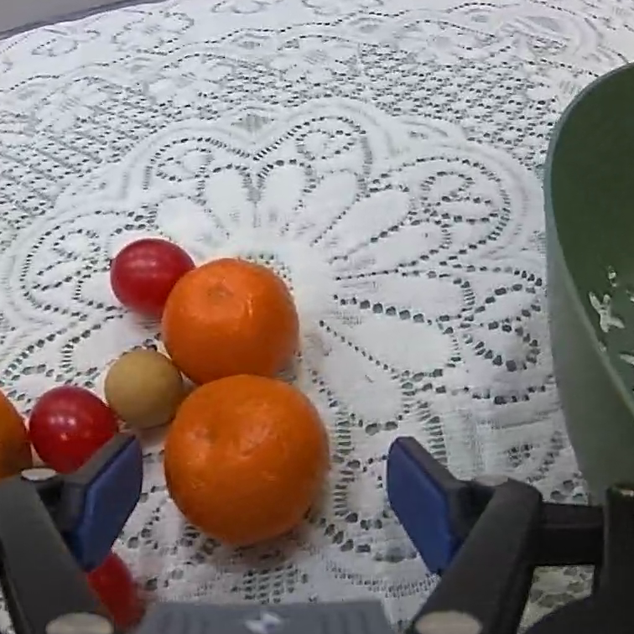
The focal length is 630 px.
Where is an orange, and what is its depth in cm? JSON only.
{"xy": [244, 448], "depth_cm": 15.6}
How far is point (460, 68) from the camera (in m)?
0.33
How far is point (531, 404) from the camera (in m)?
0.19
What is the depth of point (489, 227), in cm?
24.6
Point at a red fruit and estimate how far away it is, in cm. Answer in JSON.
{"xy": [147, 267], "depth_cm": 22.6}
